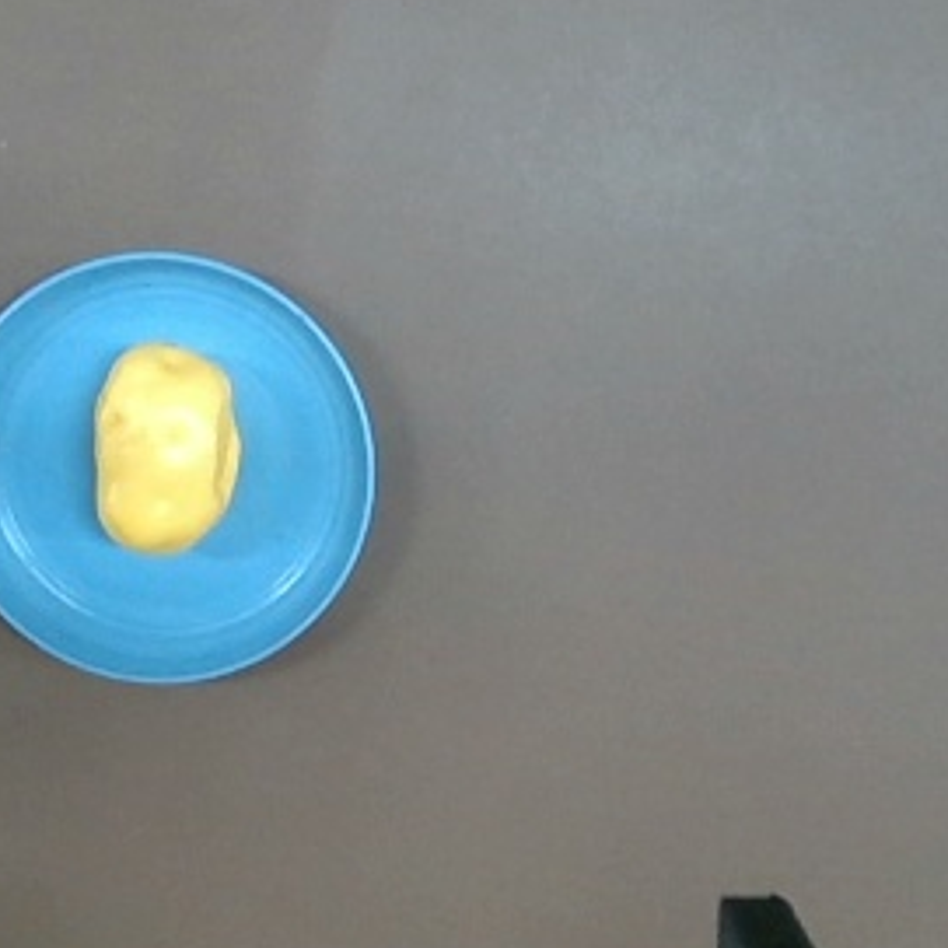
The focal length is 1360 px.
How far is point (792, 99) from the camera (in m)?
0.617
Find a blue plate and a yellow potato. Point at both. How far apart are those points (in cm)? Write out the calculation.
Blue plate: at (211, 610), depth ≈ 63.7 cm
Yellow potato: at (166, 435), depth ≈ 58.5 cm
Offset across the image ≈ 8.3 cm
Depth offset = 63.7 - 58.5 = 5.2 cm
Straight-line distance = sqrt(offset across the image^2 + depth offset^2) = sqrt(8.3^2 + 5.2^2) = 9.8 cm
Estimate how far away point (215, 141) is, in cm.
61.9
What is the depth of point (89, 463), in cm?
62.8
